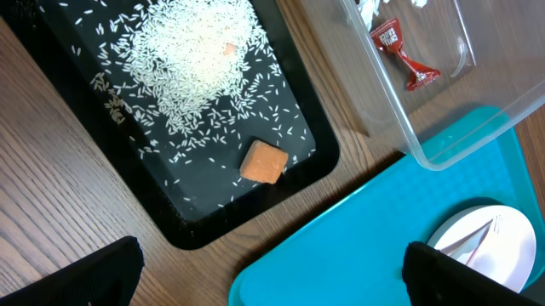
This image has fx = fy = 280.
gripper-frame offset to the red wrapper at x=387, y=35:
11.5 centimetres right, 5.8 centimetres up, 23.2 centimetres forward.
lateral correction for the black tray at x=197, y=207:
8.0 centimetres left.
gripper lateral delta to the orange cube at x=266, y=160:
0.7 centimetres left.
the orange cube at x=266, y=160 offset from the jaw tips along pointing direction:
17.2 centimetres.
remaining stroke from the fingertips to the black tray:
16.7 centimetres.
